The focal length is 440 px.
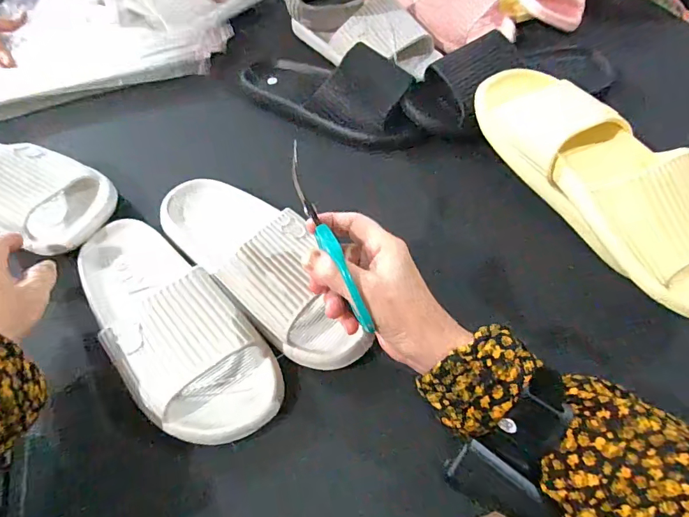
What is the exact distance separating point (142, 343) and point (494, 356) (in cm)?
26.2

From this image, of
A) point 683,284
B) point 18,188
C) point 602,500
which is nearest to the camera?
point 602,500

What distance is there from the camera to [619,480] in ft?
0.88

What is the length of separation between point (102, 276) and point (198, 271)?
0.399 feet

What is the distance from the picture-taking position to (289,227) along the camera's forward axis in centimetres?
40.3

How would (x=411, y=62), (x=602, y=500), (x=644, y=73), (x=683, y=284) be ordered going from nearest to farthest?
(x=602, y=500), (x=683, y=284), (x=411, y=62), (x=644, y=73)

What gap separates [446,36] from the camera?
634 mm

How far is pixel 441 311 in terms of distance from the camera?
317 mm

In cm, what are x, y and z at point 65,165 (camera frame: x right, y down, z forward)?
(-30.7, -10.2, 48.9)

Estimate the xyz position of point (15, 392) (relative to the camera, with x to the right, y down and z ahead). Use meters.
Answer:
(-0.220, 0.090, 0.298)

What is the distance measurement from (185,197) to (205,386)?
21.0cm

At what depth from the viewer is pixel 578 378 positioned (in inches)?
12.09

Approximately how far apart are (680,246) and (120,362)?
0.45m

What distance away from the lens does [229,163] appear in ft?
1.81

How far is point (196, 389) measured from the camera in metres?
0.36

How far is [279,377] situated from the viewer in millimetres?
367

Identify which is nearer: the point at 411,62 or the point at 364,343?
the point at 364,343

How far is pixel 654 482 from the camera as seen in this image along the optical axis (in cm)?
25.7

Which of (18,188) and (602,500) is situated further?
(18,188)

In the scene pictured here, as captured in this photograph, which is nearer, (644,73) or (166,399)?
(166,399)

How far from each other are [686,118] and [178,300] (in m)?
0.81

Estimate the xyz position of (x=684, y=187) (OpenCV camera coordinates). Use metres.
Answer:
(0.271, -0.056, 0.355)

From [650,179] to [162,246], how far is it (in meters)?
0.45
